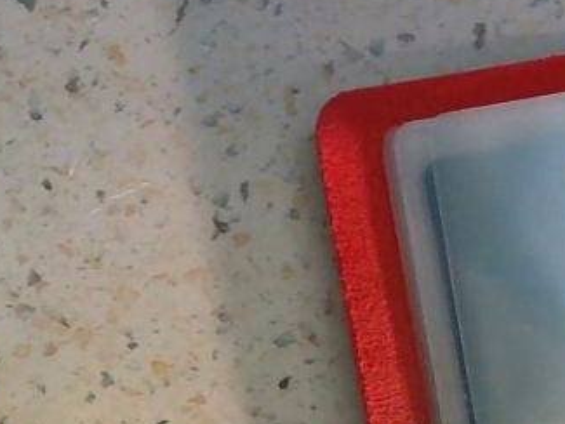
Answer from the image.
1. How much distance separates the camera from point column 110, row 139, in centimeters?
10.9 centimeters
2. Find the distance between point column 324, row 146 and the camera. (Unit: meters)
0.103 meters
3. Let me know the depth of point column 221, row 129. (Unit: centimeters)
10.9 centimeters
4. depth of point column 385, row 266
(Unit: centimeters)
10.4 centimeters
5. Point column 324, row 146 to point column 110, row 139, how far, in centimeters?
3.4 centimeters
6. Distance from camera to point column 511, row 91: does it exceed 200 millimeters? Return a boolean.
false
